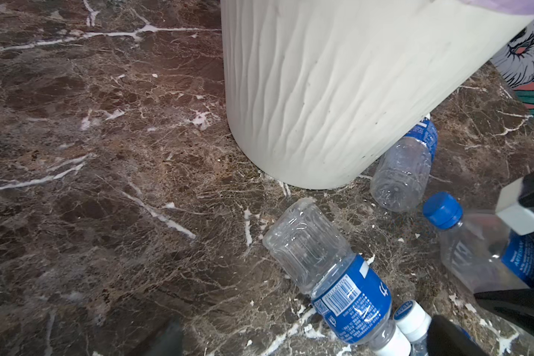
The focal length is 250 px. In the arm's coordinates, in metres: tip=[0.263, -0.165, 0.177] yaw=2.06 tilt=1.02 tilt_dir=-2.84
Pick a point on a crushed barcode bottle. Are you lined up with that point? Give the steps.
Crushed barcode bottle: at (331, 273)
Spot straight below the gripper: (247, 337)
Gap right in the picture ≈ 0.060 m
Gap up in the picture ≈ 0.045 m
Picture right, in the arm's axes = (cos(yaw), sin(yaw)) = (cos(2.06), sin(2.06)) = (-0.470, 0.883)
Picture up, in the arm's axes = (-sin(yaw), cos(yaw)) = (-0.883, -0.470)
Move = gap right × picture right + gap up × picture up = 0.060 × (-0.470, 0.883) + 0.045 × (-0.883, -0.470) = (-0.068, 0.032) m
Target = tip + move = (0.263, -0.165) + (-0.068, 0.032) = (0.195, -0.133) m
Distance to move = √((-0.068)² + 0.032²) = 0.075 m
Lined up (within 0.02 m)? 0.075 ≥ 0.02, so no
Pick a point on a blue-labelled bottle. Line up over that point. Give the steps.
Blue-labelled bottle: at (495, 259)
Spot straight below the gripper: (247, 337)
Gap right in the picture ≈ 0.201 m
Gap up in the picture ≈ 0.055 m
Picture right, in the arm's axes = (cos(yaw), sin(yaw)) = (cos(2.06), sin(2.06)) = (-0.470, 0.883)
Picture up, in the arm's axes = (-sin(yaw), cos(yaw)) = (-0.883, -0.470)
Move = gap right × picture right + gap up × picture up = 0.201 × (-0.470, 0.883) + 0.055 × (-0.883, -0.470) = (-0.143, 0.152) m
Target = tip + move = (0.263, -0.165) + (-0.143, 0.152) = (0.120, -0.013) m
Distance to move = √((-0.143)² + 0.152²) = 0.209 m
Lined up already (within 0.02 m)? 0.209 ≥ 0.02, so no
